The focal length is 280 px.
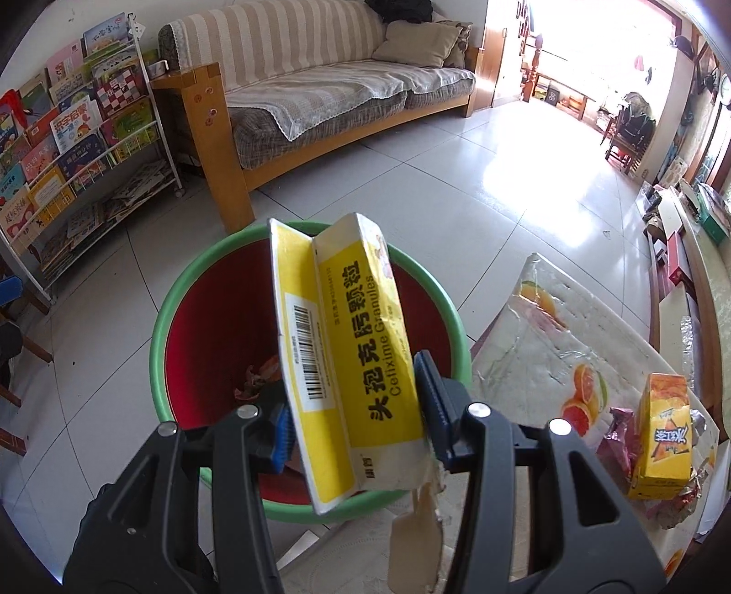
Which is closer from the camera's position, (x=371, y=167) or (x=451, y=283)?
(x=451, y=283)

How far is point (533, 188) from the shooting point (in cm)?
119.5

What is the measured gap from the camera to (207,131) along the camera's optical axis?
0.61 m

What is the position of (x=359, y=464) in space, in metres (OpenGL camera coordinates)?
(-0.002, -0.068, -0.092)

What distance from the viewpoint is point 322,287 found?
0.399 feet

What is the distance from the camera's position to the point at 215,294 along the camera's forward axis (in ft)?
0.79

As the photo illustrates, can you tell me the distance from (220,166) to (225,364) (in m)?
0.69

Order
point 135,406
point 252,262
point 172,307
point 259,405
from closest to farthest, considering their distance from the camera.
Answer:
1. point 259,405
2. point 172,307
3. point 252,262
4. point 135,406

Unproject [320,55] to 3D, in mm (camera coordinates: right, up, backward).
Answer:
(-236, 1282, -1154)

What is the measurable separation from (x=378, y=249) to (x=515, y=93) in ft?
11.88

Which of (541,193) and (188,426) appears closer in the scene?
(188,426)

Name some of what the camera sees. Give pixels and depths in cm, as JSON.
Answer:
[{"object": "yellow medicine box", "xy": [346, 347], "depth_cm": 10.8}]

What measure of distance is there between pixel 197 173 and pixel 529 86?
12.256 ft

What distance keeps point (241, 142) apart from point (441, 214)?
740mm

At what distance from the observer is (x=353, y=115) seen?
94.2cm

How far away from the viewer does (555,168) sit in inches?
55.36

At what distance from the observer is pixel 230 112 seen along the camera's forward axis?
709 mm

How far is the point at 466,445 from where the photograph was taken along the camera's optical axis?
6.8 centimetres
